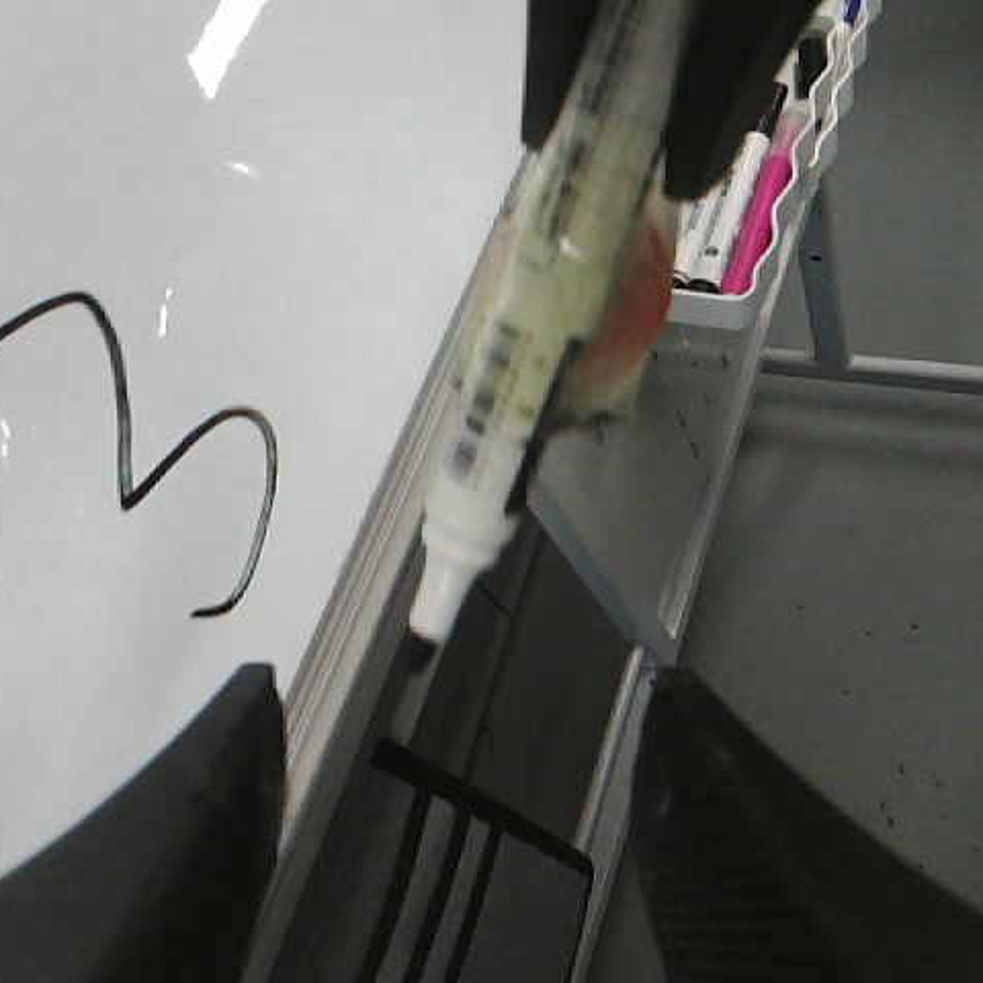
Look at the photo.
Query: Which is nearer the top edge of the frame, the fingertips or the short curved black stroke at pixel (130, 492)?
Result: the short curved black stroke at pixel (130, 492)
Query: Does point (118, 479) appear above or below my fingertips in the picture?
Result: above
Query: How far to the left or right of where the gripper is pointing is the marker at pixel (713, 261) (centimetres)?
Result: right: 13 centimetres
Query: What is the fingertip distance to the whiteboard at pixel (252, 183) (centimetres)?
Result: ~25 centimetres
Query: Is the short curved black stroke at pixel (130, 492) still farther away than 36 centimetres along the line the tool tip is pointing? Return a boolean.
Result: false
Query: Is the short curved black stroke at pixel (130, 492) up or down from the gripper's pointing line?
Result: down
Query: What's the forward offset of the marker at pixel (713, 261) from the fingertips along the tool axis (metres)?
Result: ~0.42 metres
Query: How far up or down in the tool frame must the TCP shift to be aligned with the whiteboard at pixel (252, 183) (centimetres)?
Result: up: 4 centimetres
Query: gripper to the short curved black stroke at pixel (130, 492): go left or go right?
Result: left
